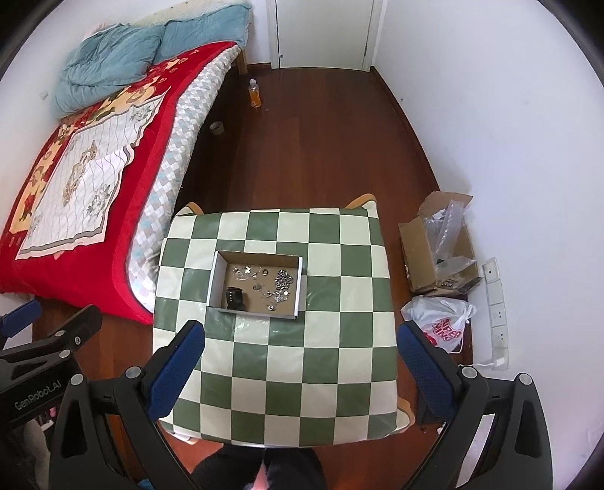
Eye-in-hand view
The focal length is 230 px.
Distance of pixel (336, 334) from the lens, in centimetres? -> 47.8 centimetres.
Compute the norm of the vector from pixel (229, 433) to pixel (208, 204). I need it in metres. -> 1.013 metres.
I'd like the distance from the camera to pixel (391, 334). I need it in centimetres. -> 47.5 centimetres.
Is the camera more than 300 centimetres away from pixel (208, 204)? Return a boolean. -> False
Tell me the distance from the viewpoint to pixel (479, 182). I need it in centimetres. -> 73.0 centimetres.
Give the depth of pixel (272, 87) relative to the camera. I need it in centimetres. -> 150.9 centimetres.
